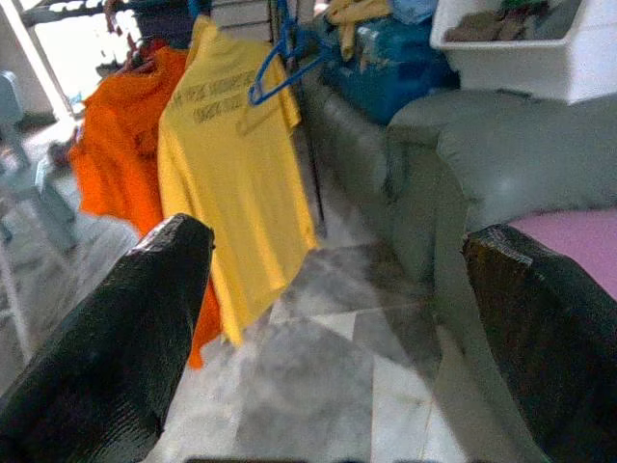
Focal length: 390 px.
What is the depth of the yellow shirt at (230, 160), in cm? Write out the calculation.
True span ≈ 61.6 cm
Edges: (212, 21), (253, 322)
Span in the image = sqrt((253 - 212)^2 + (322 - 21)^2) = 304 px
Depth = focal length * true span / span in the image = 390 * 61.6 / 304 = 79.0 cm
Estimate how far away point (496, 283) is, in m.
0.085
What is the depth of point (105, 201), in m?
0.678
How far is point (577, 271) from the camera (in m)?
0.072
